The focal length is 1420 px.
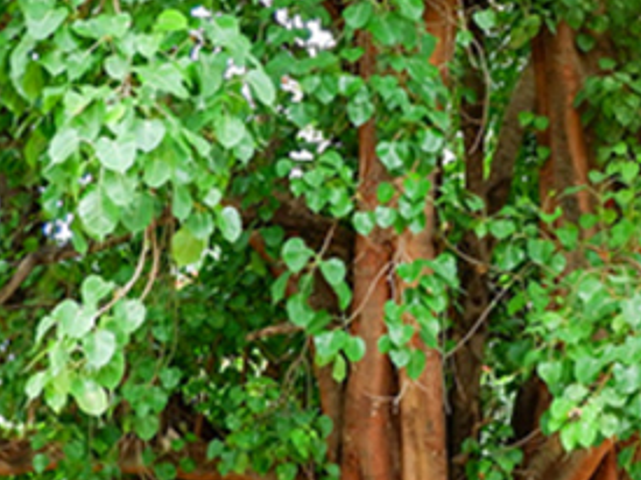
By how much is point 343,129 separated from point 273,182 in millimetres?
483

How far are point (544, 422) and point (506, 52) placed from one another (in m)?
3.20

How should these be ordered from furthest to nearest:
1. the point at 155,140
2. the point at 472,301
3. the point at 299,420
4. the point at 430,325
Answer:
the point at 472,301
the point at 299,420
the point at 430,325
the point at 155,140

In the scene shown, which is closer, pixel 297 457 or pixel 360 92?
pixel 360 92

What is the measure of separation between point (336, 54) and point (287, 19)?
2.30ft

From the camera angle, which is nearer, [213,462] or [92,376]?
[92,376]

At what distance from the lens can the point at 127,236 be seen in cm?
577

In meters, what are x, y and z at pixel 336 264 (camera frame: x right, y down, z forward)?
(0.05, 0.07, 4.07)

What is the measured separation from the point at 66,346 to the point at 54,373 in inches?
2.6

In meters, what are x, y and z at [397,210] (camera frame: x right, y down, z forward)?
(0.25, -0.10, 4.73)

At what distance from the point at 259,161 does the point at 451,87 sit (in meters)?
0.84

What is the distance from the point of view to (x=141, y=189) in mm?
3134

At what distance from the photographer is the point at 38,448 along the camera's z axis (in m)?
6.16

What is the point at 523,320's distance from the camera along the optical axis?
20.6 ft

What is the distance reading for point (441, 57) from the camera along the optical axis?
19.2ft

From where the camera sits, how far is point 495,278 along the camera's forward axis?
640 centimetres

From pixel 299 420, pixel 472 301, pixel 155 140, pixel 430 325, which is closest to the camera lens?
pixel 155 140

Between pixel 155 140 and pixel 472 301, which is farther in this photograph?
pixel 472 301

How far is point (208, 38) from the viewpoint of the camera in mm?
3187

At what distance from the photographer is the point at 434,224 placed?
5.89 metres

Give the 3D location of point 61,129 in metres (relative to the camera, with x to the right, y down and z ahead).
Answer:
(-0.53, -0.23, 2.88)

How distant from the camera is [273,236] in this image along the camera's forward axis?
564cm

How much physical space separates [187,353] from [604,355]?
7.79 ft
